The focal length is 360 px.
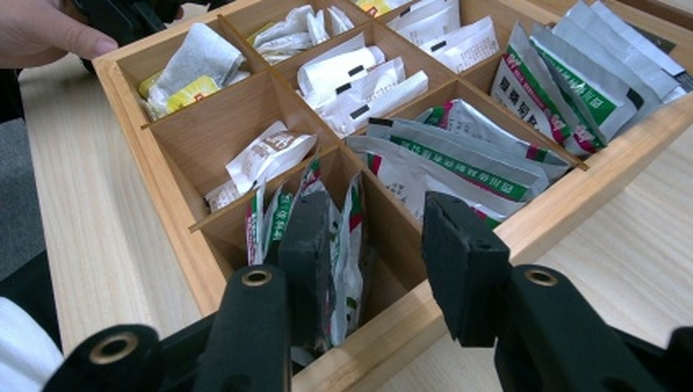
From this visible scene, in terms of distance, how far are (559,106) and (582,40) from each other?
0.05 metres

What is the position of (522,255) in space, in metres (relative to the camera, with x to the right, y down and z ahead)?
(0.067, 0.023, 0.134)

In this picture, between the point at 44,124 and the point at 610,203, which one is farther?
the point at 44,124

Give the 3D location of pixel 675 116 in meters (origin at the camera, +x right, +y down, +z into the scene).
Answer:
(0.140, -0.034, 0.150)

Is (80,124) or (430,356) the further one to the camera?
(80,124)

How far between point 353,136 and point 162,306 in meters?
0.14

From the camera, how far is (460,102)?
164mm

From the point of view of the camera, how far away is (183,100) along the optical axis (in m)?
0.20

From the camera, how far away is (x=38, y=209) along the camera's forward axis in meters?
1.02

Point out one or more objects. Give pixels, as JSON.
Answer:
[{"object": "tea packets", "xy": [340, 245]}]

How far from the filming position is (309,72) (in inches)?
7.87

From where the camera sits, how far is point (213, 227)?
0.466 feet

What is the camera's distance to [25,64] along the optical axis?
0.27 meters

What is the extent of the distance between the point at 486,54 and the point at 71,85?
34.8 centimetres

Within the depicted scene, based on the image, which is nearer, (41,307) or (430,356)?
(430,356)

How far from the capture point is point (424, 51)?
0.19 m

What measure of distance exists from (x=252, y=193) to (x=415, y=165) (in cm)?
6.8

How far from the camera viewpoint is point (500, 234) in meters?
0.13
